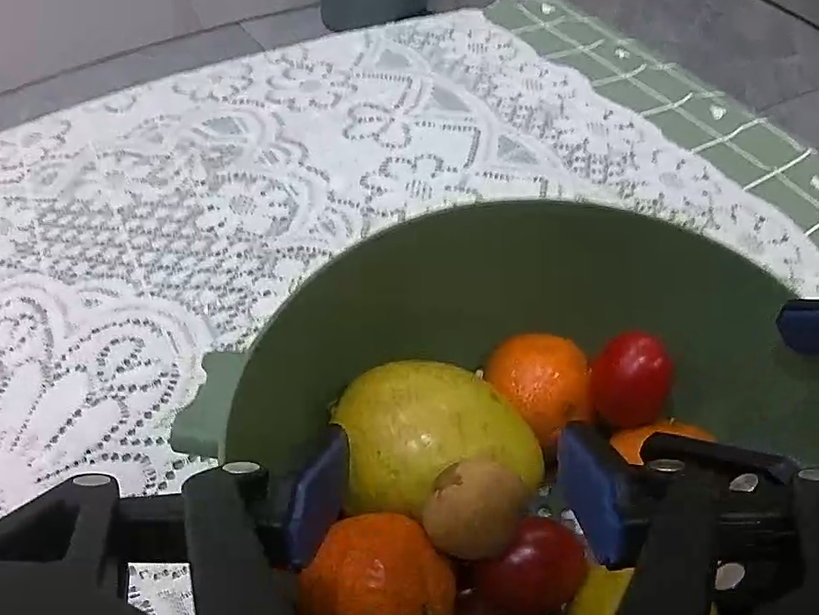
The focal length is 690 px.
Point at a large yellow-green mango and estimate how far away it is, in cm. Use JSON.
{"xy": [440, 433], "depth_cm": 19.7}
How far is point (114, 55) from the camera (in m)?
1.34
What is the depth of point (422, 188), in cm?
38.2
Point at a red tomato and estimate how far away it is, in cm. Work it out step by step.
Pixel: (631, 377)
Opposite edges: (626, 429), (635, 329)
Apparent span = √((635 - 626)² + (429 - 329)²) = 100 px
True span ≈ 3.5 cm
Depth = focal length × true span / apparent span = 690 × 3.5 / 100 = 24.1 cm
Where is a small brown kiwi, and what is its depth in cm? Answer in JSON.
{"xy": [475, 506], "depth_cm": 16.9}
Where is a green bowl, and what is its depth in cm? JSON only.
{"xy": [631, 259], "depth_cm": 25.0}
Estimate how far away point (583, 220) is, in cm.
24.7
